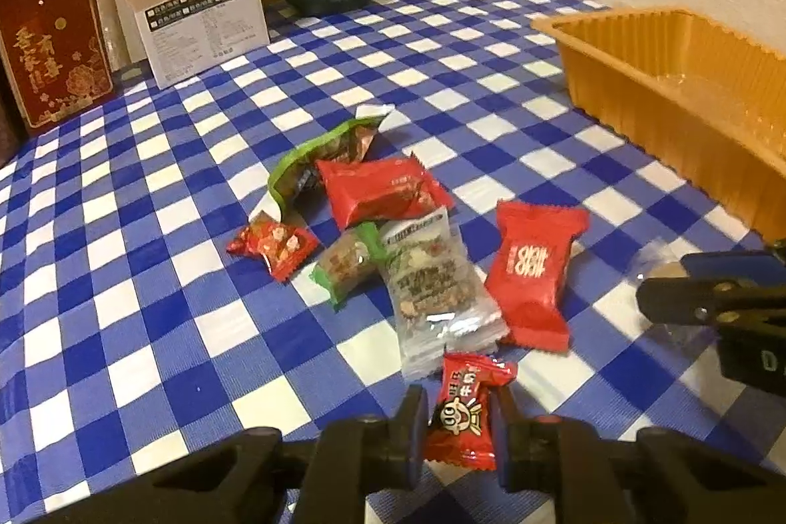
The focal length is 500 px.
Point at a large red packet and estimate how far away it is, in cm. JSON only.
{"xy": [55, 78], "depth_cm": 34.5}
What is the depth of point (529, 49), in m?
0.45
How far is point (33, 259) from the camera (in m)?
0.25
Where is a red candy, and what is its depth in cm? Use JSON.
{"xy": [525, 279], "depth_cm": 21.5}
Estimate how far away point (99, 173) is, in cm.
31.6
